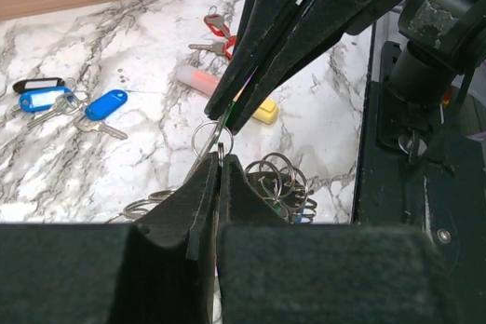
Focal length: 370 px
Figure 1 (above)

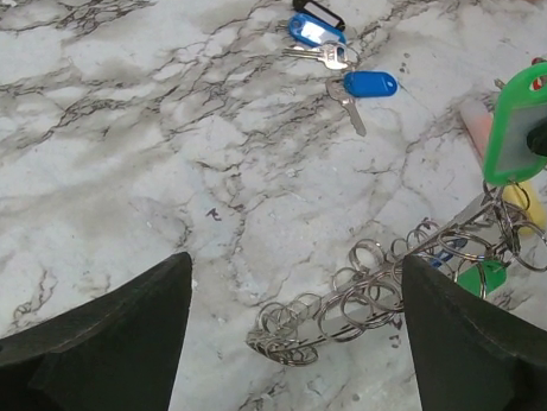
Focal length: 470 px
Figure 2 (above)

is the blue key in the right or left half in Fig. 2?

right

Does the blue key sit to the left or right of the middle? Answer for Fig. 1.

left

